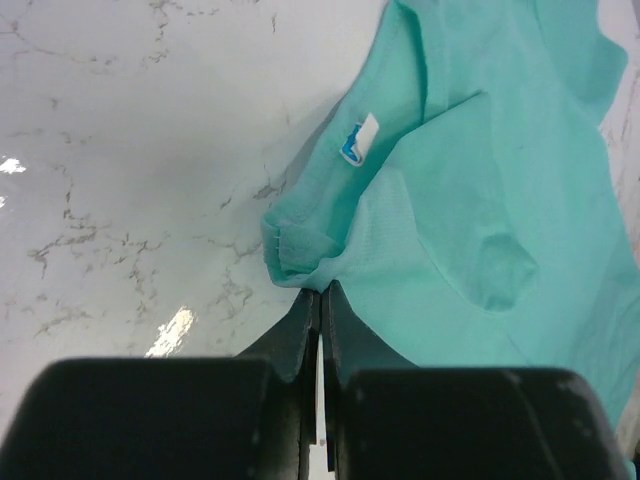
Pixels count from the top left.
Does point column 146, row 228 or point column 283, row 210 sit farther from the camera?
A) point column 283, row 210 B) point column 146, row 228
A
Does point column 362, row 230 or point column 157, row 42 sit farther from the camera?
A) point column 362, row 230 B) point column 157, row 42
A
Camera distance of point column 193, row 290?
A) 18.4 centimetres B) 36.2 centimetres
A
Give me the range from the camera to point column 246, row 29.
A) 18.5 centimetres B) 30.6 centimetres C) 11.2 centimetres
A
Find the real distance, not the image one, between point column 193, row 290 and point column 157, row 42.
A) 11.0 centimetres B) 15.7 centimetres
A
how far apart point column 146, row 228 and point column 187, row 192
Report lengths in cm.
2.4 centimetres
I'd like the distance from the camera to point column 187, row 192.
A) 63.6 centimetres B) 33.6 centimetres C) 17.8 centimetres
C
